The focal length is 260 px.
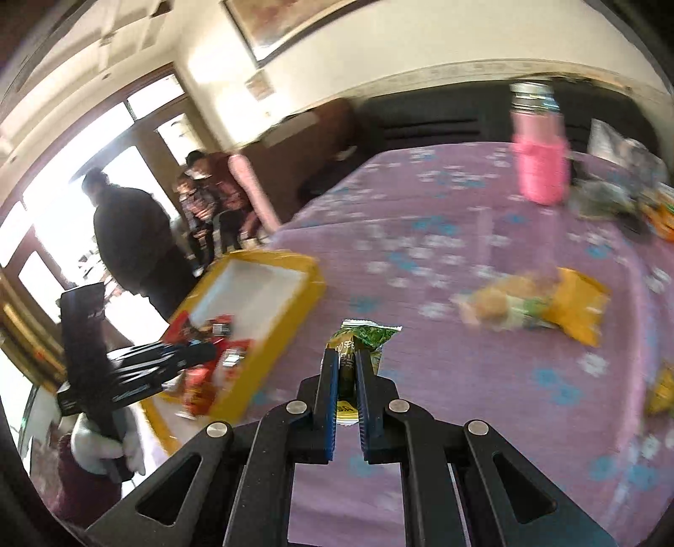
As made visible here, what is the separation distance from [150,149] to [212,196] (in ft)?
3.928

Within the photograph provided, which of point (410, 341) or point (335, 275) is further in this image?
point (335, 275)

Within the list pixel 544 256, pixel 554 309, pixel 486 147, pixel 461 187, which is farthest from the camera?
pixel 486 147

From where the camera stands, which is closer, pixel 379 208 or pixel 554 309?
pixel 554 309

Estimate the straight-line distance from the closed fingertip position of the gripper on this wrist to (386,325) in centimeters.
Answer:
15.4

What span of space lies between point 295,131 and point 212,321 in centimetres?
134.1

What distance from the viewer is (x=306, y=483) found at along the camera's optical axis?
0.182 meters

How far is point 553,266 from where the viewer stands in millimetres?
223

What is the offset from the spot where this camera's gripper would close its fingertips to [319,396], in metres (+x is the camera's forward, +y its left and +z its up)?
(-0.041, 0.010, -0.002)

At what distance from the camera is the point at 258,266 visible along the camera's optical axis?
1.426 feet

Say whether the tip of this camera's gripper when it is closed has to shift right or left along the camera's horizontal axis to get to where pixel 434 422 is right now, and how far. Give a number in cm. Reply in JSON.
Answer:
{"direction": "right", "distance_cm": 2.7}

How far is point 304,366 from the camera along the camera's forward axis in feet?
0.916

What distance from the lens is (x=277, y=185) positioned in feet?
4.425

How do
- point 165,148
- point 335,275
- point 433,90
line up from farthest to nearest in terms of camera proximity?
point 165,148 → point 433,90 → point 335,275

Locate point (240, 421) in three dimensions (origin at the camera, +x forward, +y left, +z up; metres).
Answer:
(0.253, 0.118, -0.151)

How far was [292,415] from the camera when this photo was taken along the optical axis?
76mm

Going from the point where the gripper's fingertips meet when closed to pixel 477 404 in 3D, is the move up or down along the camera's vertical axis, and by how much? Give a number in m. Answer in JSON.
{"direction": "down", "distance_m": 0.059}

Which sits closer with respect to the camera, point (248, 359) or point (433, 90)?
point (248, 359)

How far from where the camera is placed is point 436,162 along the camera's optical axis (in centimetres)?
51.7

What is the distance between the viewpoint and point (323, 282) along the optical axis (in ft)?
1.168

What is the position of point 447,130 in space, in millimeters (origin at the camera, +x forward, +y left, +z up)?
(1139, -567, 869)

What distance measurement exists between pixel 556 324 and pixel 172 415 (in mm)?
478

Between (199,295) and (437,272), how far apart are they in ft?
1.295

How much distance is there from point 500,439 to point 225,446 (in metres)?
0.081

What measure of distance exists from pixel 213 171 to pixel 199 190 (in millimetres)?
794

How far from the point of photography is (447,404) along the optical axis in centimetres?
19.2

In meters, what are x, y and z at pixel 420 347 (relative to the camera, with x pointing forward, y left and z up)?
(0.241, -0.075, -0.056)
